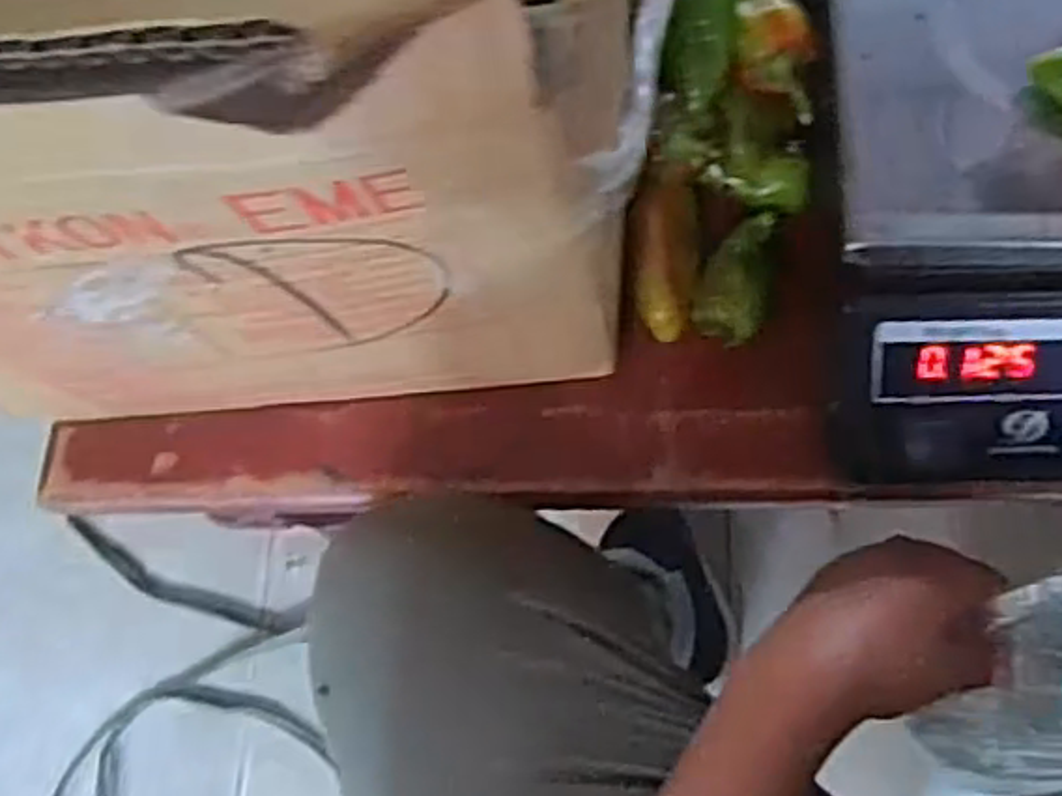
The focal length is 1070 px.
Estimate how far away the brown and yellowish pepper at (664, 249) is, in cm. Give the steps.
Edges: (664, 157), (664, 344)
True size ≈ 9.5 cm
Size in the image = 344 - 157 = 187 px
Depth = focal length * true size / size in the image = 1070 * 9.5 / 187 = 54.4 cm
